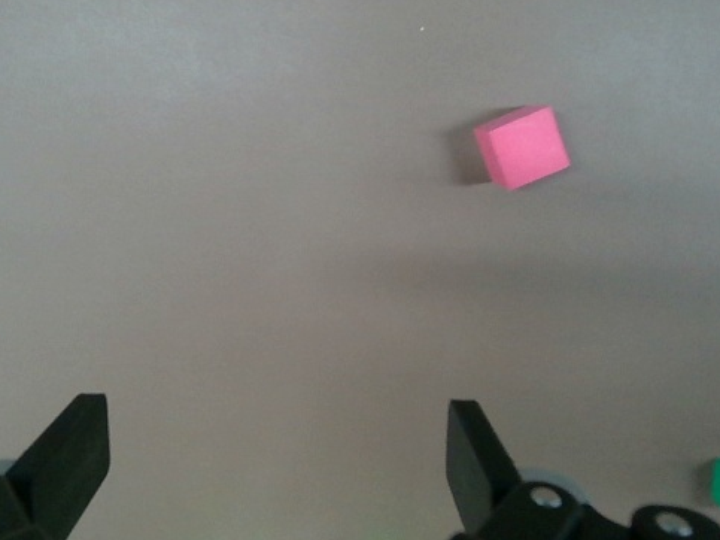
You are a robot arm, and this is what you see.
<question>Is the gripper going to be short of the red foam cube seen at (520, 143) even after moving 62 centimetres in the direction it points?</question>
<answer>nope</answer>
<question>Figure out if the end effector must move up or down in its own image frame to point at the red foam cube seen at (520, 143).</question>
<answer>up</answer>
<question>The red foam cube seen at (520, 143) sideways from the fingers: how far?</question>
<answer>right by 19.9 centimetres</answer>
